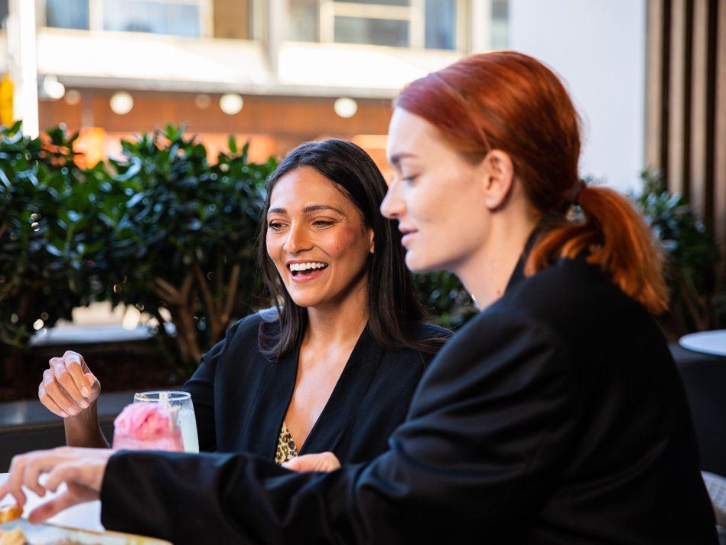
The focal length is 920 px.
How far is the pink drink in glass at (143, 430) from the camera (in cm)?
137.7
